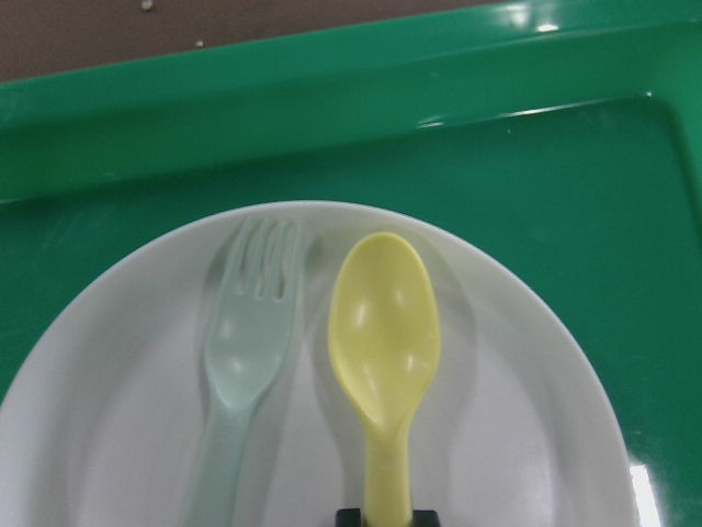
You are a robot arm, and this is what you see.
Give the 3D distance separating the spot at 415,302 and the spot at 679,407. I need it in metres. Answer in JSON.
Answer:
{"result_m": 0.099}
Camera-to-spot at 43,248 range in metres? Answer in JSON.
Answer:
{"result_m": 0.169}
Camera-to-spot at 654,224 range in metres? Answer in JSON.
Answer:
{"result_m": 0.178}
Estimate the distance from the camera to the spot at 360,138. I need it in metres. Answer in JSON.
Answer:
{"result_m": 0.177}
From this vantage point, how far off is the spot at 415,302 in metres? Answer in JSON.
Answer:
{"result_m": 0.156}
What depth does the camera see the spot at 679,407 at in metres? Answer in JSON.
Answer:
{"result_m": 0.171}
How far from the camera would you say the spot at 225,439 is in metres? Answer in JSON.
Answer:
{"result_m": 0.155}
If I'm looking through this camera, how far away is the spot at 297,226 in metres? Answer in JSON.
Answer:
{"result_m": 0.157}
